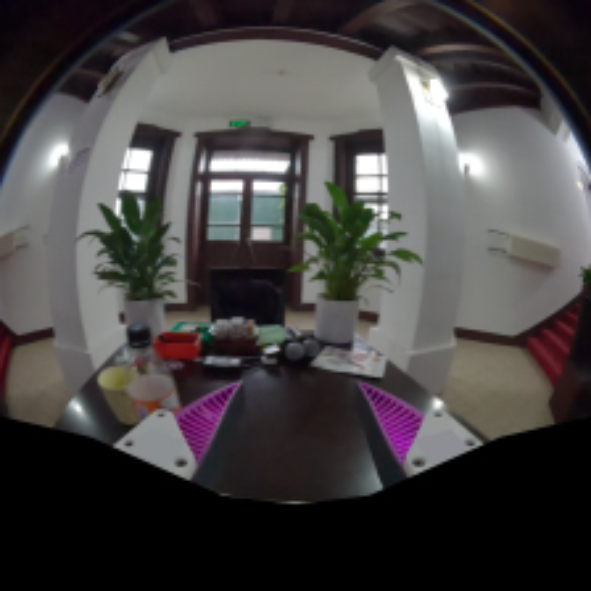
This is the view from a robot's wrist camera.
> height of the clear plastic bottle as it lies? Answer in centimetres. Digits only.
21.3
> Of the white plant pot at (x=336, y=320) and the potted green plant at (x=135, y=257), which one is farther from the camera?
white plant pot
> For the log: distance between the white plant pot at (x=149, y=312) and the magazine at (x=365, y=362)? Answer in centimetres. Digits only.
70.5
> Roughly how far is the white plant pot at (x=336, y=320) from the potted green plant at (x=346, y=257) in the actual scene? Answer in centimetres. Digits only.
22.9
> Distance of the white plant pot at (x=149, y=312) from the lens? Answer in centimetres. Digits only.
64.2
